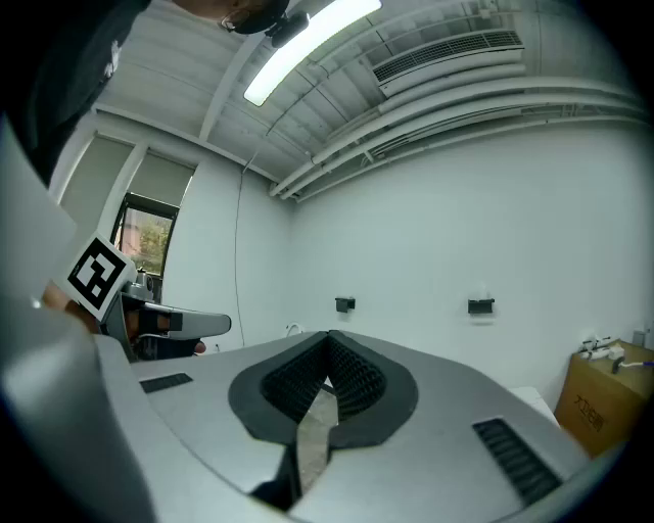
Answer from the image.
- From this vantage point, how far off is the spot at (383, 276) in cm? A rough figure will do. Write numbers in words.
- one hundred thirty-three centimetres
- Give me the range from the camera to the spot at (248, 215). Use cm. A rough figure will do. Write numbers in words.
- one hundred ninety-five centimetres
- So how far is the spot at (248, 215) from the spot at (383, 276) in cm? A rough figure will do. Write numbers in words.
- one hundred eighty-five centimetres
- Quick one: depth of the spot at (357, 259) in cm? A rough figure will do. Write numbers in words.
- one hundred fifty-four centimetres
